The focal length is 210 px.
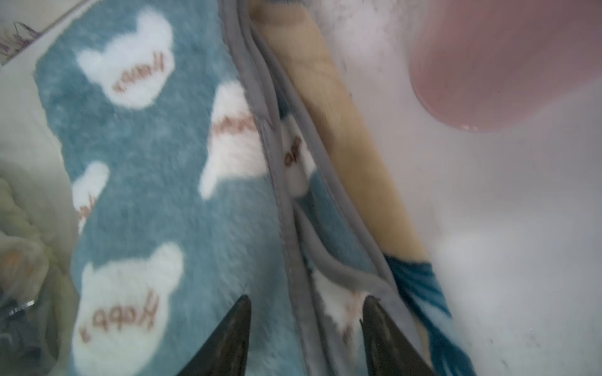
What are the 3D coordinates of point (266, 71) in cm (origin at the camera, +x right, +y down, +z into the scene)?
(-2.2, -6.8, 13.2)

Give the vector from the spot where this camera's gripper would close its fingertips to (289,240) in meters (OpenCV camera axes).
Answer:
(-0.007, -0.024, 0.017)

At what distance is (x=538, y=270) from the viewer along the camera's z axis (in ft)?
0.435

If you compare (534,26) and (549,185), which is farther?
(549,185)

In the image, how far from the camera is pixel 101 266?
0.119 meters

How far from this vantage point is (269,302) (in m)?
0.103

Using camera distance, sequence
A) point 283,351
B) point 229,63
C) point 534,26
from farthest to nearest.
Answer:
point 229,63 → point 283,351 → point 534,26

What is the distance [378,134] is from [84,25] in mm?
226

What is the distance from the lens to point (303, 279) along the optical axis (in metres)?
0.110

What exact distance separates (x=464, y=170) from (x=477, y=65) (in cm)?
6.8

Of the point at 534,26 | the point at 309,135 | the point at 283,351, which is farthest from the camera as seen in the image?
the point at 309,135

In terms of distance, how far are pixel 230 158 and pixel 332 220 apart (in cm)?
6.6

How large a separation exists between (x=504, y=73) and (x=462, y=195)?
7.5 centimetres

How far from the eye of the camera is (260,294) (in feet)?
0.336

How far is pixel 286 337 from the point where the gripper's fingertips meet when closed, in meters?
0.020

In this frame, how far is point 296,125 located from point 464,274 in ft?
0.487

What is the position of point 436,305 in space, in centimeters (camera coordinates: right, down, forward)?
(7.9, 6.5, 12.4)

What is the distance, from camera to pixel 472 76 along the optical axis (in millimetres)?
111

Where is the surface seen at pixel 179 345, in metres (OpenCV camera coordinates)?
(-0.061, 0.073, 0.104)

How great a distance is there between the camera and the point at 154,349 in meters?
0.106

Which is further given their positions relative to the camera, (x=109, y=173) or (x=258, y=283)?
(x=109, y=173)

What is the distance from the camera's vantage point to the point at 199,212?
11.6cm

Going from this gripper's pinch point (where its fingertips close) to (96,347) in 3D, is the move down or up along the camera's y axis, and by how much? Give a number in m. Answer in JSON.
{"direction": "down", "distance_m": 0.026}

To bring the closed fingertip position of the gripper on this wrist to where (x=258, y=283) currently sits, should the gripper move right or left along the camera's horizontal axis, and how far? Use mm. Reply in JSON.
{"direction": "left", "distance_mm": 21}

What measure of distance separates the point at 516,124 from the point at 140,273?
0.249 m

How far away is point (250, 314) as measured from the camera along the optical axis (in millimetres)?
96

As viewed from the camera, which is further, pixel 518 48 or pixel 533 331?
pixel 533 331
